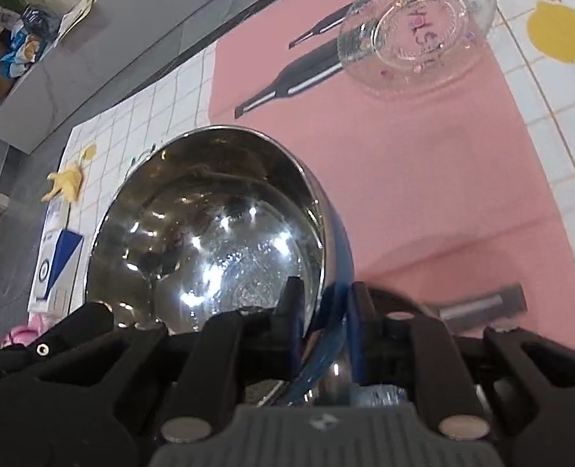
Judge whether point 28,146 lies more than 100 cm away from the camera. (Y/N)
Y

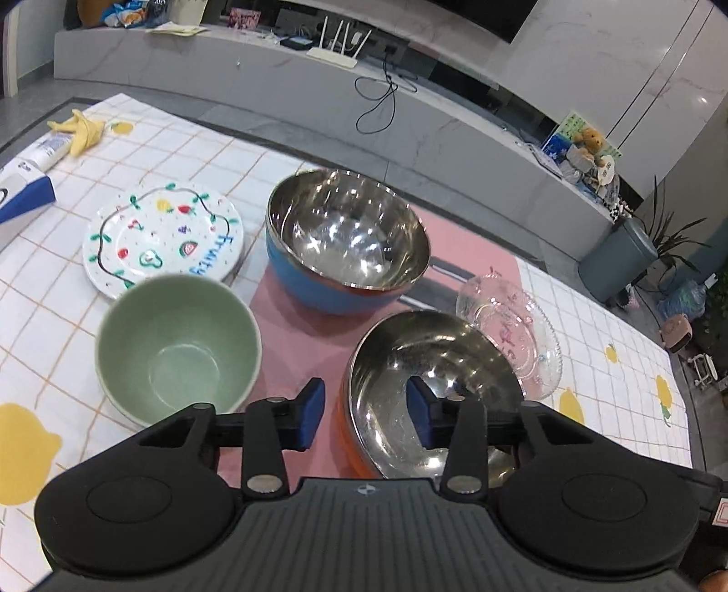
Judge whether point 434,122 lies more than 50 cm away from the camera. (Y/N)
Y

